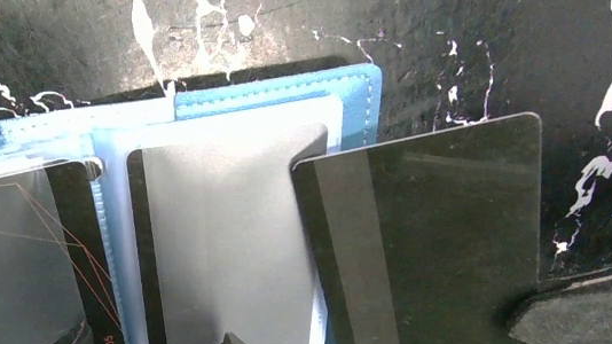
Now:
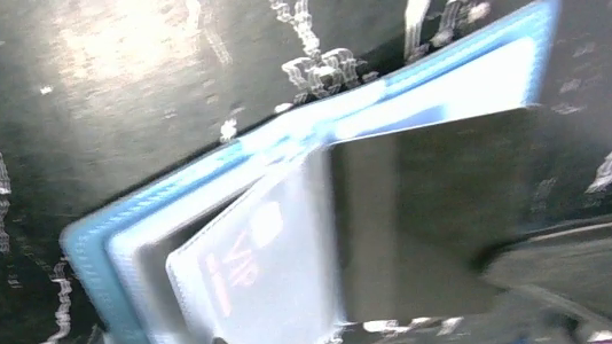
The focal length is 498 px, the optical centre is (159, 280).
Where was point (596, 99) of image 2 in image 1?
[515, 104]
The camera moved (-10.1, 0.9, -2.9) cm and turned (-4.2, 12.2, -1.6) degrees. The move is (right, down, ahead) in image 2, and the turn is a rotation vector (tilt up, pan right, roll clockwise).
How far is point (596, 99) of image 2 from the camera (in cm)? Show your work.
Same point in image 1: (515, 104)
Lens distortion: too large to triangulate
Depth by eye ≈ 20.4 cm
